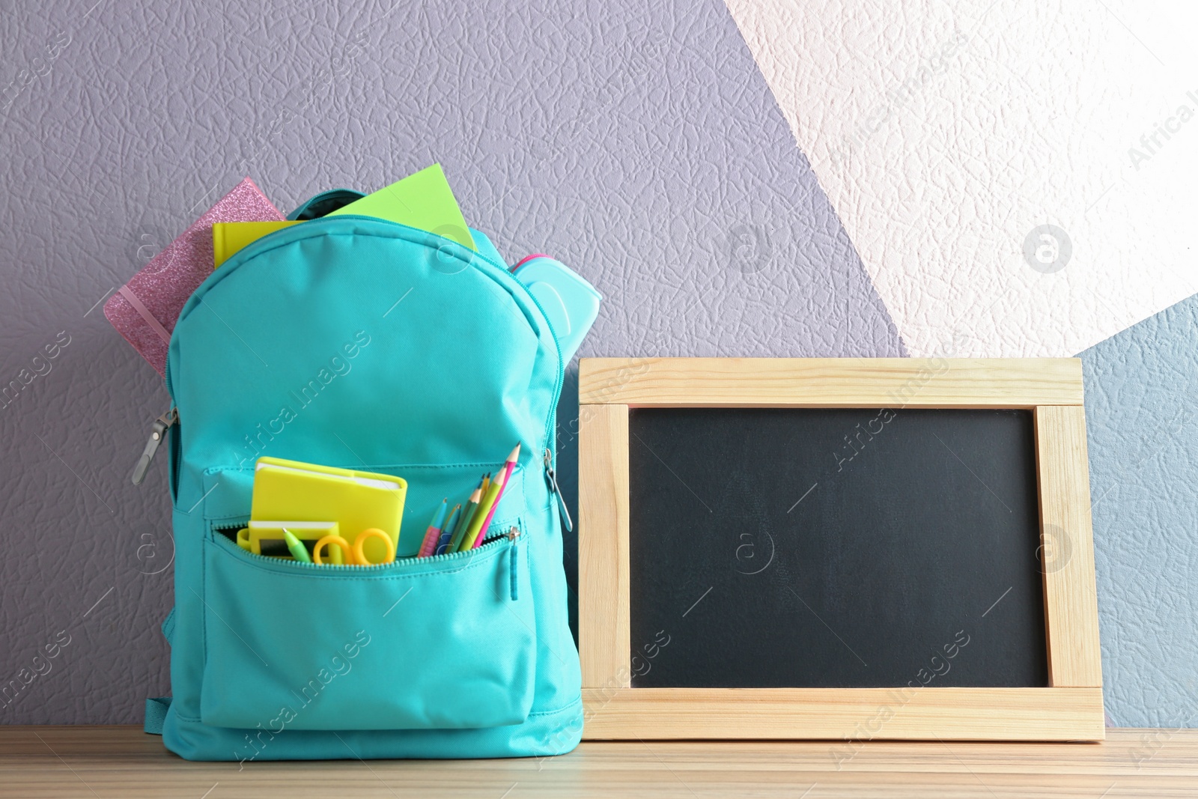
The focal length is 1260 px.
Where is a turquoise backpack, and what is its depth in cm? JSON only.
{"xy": [367, 406], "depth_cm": 86.9}
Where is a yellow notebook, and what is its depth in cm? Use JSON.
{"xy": [329, 499], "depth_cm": 81.0}
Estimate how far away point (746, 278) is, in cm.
105.3
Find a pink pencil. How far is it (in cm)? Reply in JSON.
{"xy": [499, 495], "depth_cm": 84.5}
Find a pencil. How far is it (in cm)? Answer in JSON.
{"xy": [488, 507], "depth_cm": 83.9}
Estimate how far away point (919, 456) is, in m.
0.995
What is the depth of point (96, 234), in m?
1.033
